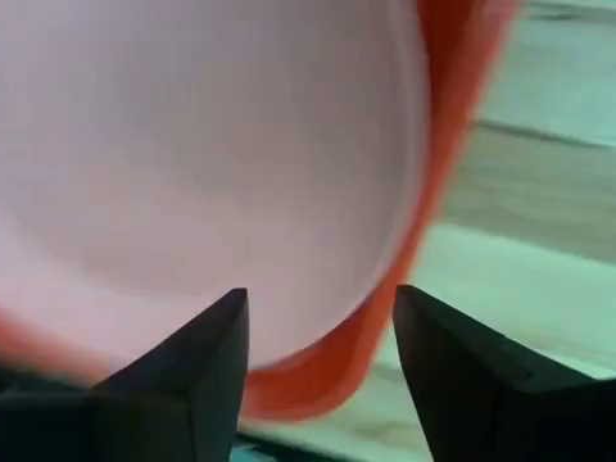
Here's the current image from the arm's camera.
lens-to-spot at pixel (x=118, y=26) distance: 15.3 centimeters.
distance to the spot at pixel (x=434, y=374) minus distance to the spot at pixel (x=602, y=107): -6.2 centimeters.
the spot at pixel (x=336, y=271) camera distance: 18.3 centimeters.
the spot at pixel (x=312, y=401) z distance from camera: 22.1 centimeters.
